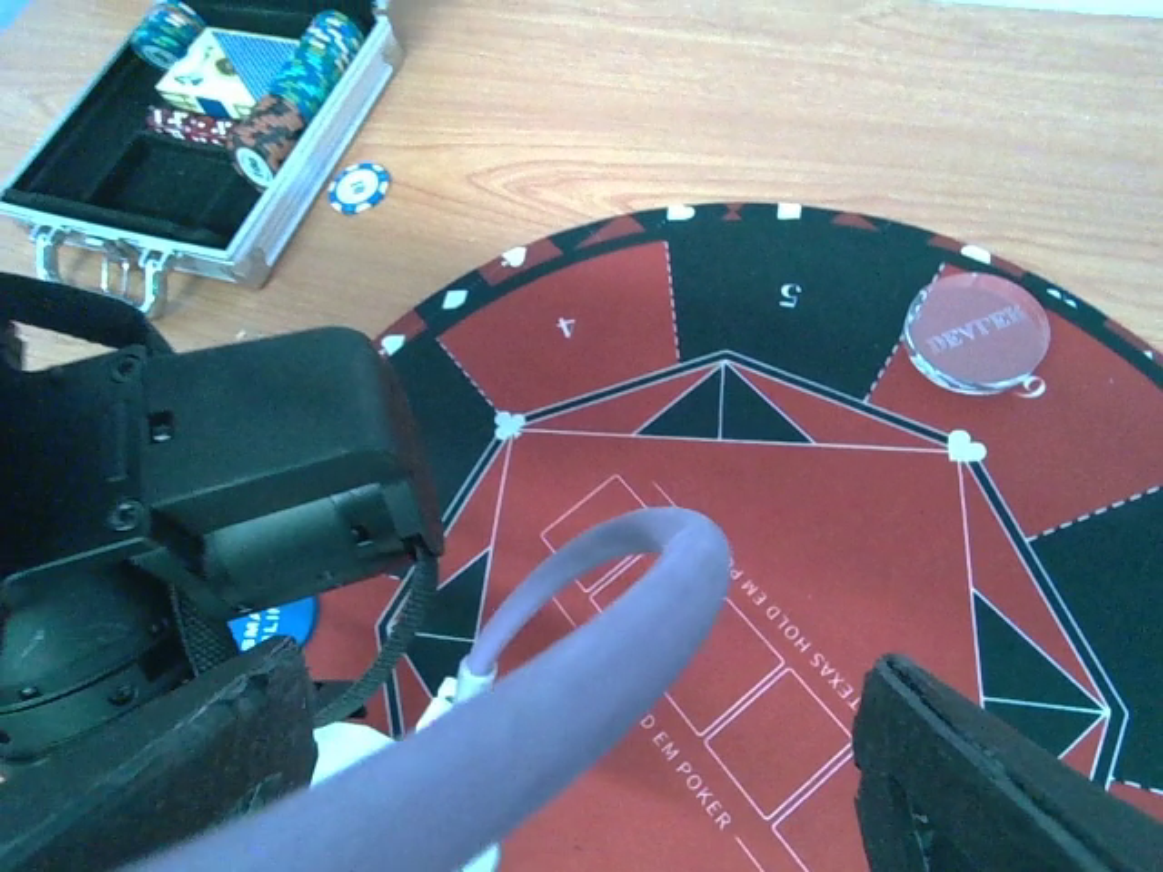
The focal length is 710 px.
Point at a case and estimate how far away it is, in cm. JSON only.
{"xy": [164, 204], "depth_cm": 46.9}
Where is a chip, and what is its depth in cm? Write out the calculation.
Pixel: (357, 189)
Edges: (331, 201), (388, 172)
Size in pixels = sqrt((388 - 331)^2 + (201 - 172)^2) = 64 px
Real size: about 4.0 cm
Distance from the camera = focal length * real size / size in pixels = 710 * 4.0 / 64 = 44.4 cm
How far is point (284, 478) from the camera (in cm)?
15.3
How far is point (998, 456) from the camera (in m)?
0.304
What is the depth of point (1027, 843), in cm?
6.0
